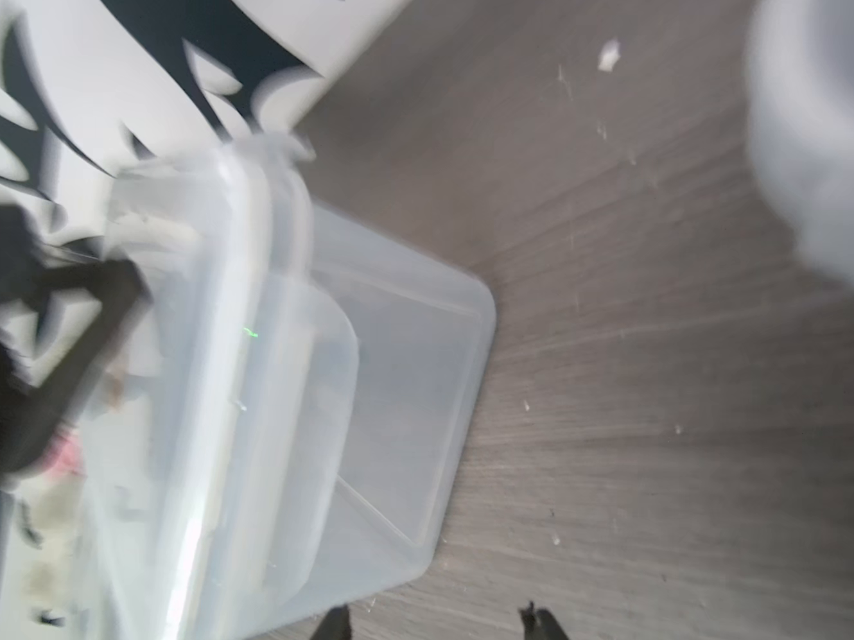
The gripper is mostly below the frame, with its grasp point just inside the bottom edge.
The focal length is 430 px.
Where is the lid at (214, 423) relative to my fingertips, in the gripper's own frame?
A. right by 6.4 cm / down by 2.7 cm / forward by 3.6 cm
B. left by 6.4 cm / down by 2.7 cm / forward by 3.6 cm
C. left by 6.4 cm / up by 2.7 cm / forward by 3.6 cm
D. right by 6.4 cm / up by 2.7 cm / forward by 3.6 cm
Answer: C.
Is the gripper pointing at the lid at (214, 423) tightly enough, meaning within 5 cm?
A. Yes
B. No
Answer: B.
